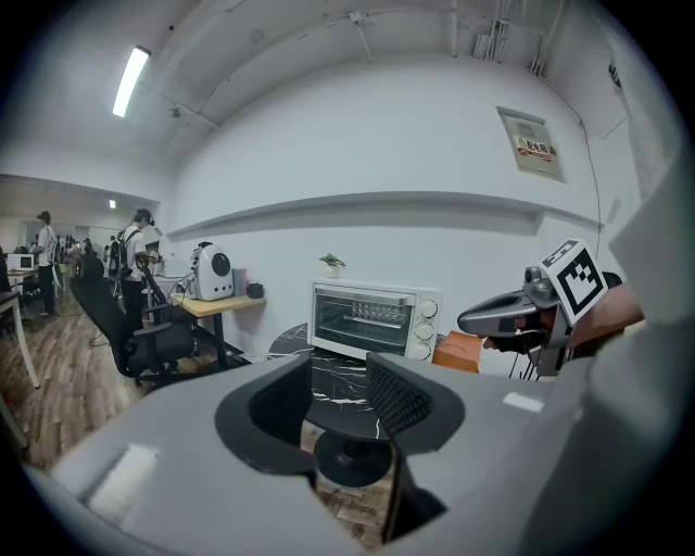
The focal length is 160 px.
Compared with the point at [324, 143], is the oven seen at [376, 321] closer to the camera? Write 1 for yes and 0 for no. 1
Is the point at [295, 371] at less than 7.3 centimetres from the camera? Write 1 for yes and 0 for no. 0
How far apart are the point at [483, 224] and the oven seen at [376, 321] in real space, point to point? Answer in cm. Roughly 94.2 centimetres in a straight line.
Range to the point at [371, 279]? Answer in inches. 41.3 inches or so.
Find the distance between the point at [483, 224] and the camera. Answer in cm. Looks like 80.7 centimetres.
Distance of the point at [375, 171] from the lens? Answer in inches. Its depth is about 34.7 inches.
